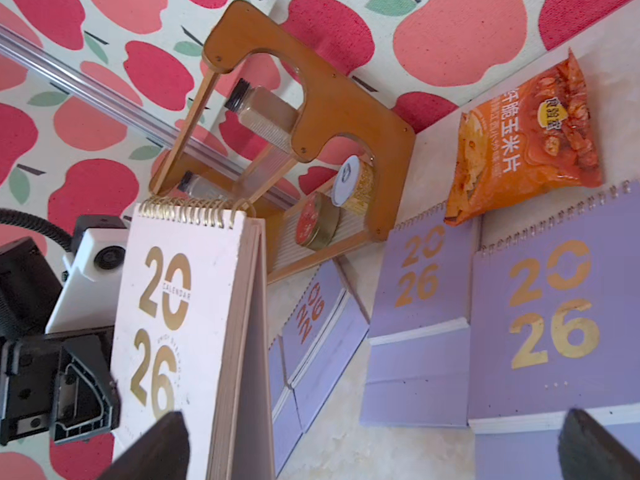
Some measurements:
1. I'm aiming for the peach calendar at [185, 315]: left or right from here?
left
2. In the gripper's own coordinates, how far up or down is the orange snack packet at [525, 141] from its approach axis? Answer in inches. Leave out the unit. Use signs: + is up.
-1.1
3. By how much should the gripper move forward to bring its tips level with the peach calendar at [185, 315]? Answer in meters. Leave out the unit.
0.090
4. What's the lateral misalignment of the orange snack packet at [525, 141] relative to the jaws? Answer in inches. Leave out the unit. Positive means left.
-5.2
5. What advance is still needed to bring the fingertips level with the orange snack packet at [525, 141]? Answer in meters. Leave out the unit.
0.276
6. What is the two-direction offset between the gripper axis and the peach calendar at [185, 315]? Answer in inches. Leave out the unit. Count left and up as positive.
[3.5, -1.8]
